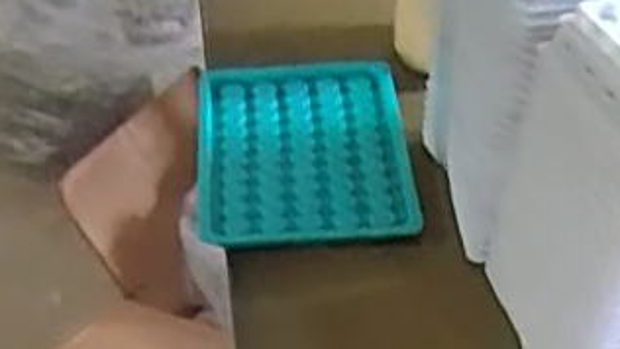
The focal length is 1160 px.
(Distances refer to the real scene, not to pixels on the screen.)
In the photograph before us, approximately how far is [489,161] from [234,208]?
0.116 metres

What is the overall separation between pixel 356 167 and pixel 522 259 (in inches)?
4.29

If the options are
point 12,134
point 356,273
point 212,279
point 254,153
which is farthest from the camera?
point 12,134

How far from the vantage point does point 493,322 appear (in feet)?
1.506

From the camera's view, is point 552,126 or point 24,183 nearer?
point 552,126

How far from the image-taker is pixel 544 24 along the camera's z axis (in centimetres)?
40.9

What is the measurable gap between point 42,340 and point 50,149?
360 mm

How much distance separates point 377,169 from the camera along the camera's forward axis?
0.520 m

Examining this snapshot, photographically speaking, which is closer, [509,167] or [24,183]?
[509,167]

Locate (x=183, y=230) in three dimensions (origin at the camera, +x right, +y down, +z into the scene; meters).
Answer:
(-0.127, 0.056, 1.186)

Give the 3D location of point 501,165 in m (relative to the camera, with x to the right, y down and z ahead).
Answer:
(0.074, -0.003, 0.445)

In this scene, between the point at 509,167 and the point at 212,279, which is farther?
the point at 212,279

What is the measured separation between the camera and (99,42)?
5.124ft

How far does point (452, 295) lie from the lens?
1.527ft

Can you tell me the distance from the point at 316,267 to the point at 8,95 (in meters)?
1.211

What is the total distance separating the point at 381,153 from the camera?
52.7 cm

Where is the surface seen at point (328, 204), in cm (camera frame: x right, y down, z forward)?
(0.8, 1.3, 50.4)

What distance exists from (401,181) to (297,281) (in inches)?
2.81

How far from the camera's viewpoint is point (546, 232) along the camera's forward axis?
42.4 cm

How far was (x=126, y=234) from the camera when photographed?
1248mm

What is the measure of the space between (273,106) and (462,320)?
153 millimetres

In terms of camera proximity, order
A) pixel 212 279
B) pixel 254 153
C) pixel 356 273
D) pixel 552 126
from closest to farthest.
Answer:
1. pixel 552 126
2. pixel 356 273
3. pixel 254 153
4. pixel 212 279

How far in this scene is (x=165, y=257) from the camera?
1.236 m
